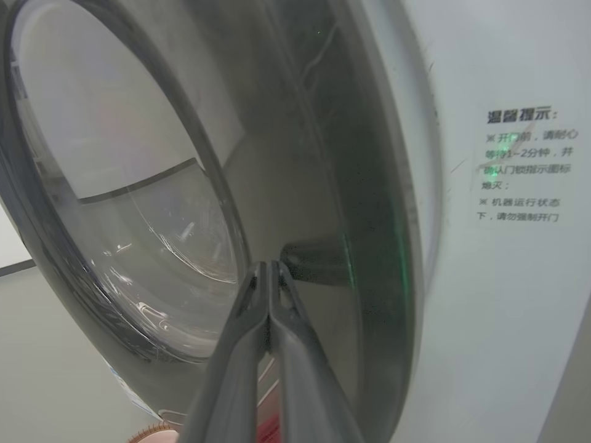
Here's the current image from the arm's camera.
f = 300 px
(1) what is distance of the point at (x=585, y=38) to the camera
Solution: Approx. 9.2 cm
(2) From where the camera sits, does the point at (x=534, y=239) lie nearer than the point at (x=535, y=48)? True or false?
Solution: False
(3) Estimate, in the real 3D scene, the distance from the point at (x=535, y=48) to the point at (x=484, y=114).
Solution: Approx. 2.2 cm
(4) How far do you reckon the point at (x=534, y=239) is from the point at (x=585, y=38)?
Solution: Approx. 6.5 cm
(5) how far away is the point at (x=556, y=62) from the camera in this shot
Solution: Approx. 9.7 cm
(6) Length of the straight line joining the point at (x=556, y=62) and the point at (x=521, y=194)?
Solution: Approx. 4.3 cm
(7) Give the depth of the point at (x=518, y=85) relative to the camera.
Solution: Approx. 10.3 cm
